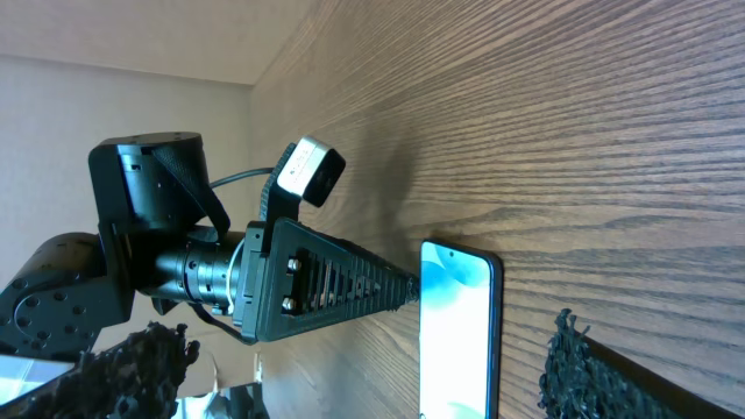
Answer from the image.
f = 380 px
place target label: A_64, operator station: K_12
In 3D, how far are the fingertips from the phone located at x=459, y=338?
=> 6.8 inches.
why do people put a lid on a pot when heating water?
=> It keeps heat in so the water boils faster.
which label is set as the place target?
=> A_64
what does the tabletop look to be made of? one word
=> Wood
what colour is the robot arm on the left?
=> mostly black
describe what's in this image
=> A black robot arm with a ribbed gripper reaches toward a phone with a lit screen on a wood-grain surface, with the camera's own gripper tips at the bottom edge.
